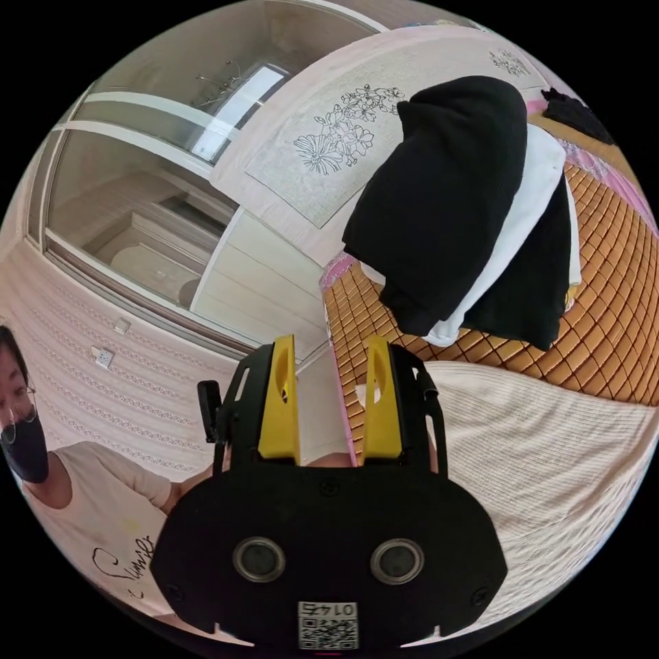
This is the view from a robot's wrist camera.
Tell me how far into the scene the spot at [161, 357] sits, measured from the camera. Close to 37.8 in.
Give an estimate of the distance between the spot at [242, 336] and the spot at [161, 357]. Best guess: 23.0 in.
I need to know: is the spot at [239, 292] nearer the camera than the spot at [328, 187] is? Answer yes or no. no
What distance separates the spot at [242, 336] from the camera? The spot at [242, 336] sits about 49.9 in away.
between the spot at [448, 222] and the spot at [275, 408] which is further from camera It's the spot at [448, 222].
